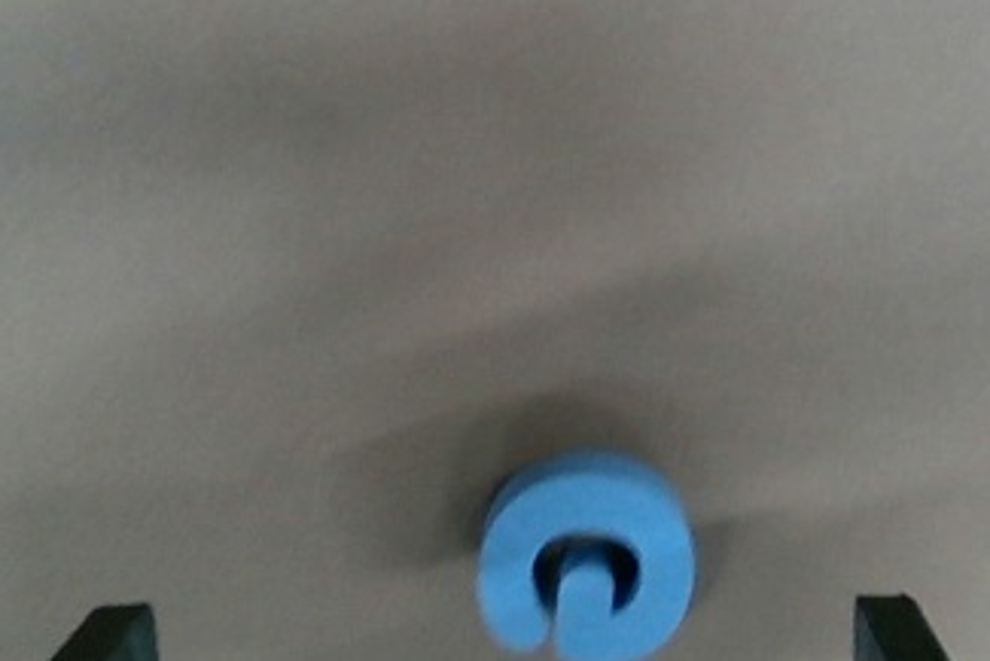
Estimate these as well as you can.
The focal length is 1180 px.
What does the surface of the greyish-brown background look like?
It is plain, with soft folds or wrinkles running across it.
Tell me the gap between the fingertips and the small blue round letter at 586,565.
1.4 cm
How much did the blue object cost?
The photo can't tell its price.
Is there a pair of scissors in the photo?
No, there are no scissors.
